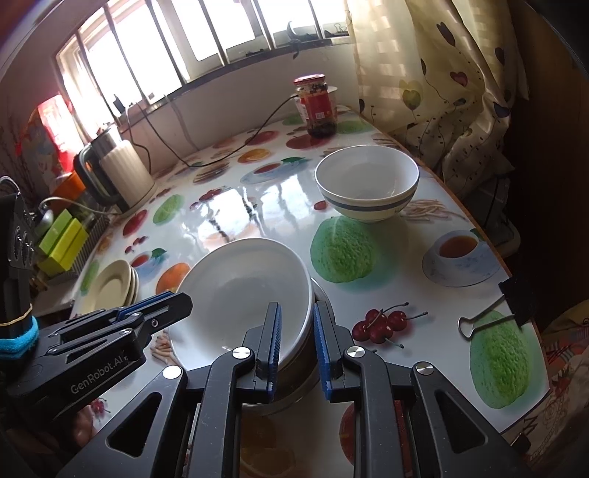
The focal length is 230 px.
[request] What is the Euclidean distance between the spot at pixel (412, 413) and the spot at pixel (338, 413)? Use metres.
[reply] 0.110 m
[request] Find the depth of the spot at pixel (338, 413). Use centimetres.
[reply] 13.6 cm
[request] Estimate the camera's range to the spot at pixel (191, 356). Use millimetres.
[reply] 131 mm
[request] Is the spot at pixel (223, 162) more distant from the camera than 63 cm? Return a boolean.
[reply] false
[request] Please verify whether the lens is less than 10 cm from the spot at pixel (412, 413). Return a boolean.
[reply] true
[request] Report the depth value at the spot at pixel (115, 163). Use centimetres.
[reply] 39.5 cm
